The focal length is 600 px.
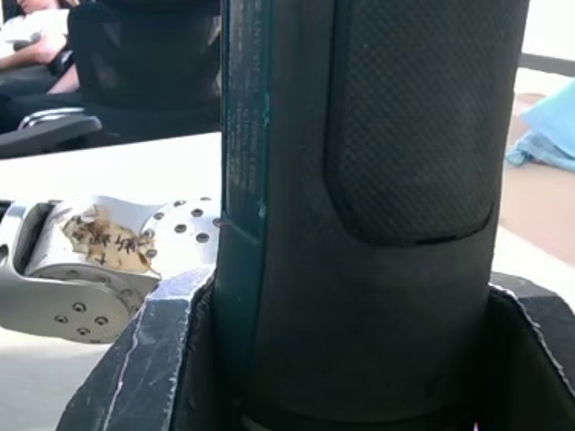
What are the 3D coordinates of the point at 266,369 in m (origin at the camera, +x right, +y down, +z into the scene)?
(-0.002, 0.019, 0.074)

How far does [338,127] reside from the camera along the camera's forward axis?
2.46 inches

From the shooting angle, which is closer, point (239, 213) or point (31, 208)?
point (239, 213)

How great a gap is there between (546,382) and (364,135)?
33mm

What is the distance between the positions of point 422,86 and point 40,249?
23.7cm

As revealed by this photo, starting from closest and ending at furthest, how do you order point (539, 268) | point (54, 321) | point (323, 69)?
point (323, 69) → point (54, 321) → point (539, 268)

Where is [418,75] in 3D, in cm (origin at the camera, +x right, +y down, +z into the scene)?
(1.3, -1.4, 6.1)

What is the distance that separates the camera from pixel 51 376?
31.3cm

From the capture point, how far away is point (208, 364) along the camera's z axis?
0.08 m

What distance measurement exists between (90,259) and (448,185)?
0.722 feet

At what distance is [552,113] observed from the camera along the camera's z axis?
63.1 cm

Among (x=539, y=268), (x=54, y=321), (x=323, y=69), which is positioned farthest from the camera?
(x=539, y=268)

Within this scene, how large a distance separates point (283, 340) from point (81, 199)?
0.23 m

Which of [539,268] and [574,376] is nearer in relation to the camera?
[574,376]

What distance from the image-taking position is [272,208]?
67mm

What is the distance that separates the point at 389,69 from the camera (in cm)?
6.1

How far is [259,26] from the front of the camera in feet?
0.21

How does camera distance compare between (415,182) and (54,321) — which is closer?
(415,182)

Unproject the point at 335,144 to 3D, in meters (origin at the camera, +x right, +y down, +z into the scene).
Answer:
(0.005, -0.007, 0.063)

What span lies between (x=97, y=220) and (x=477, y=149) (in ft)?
0.74

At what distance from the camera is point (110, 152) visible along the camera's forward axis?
674mm

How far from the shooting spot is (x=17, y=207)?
270 mm
